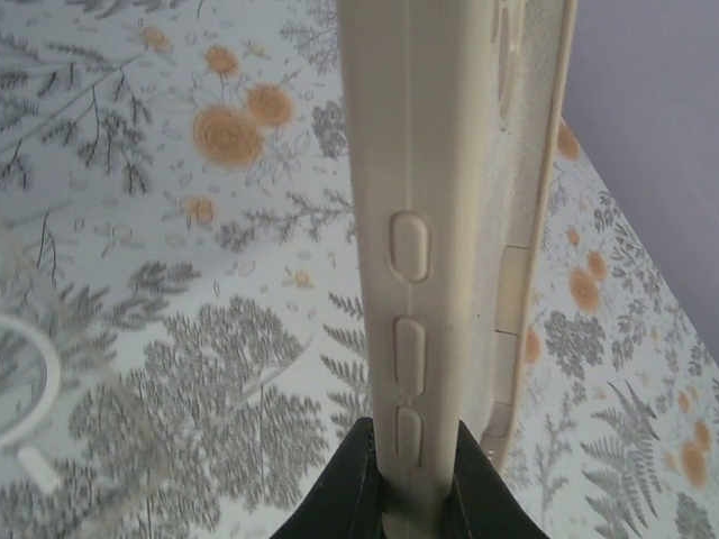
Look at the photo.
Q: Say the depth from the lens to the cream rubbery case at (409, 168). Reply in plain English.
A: Its depth is about 0.046 metres.
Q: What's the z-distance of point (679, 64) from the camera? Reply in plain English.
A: That's 0.467 metres.
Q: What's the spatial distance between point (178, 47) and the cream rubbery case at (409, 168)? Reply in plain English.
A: Roughly 0.298 metres.
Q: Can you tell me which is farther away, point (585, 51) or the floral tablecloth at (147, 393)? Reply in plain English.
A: Point (585, 51), I'd say.
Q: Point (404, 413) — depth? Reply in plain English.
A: 0.065 metres or so.
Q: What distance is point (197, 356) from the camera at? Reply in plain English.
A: 0.242 metres or so.
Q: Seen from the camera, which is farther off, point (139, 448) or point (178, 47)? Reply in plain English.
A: That's point (178, 47).
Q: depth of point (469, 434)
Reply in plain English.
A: Point (469, 434) sits about 0.079 metres away.
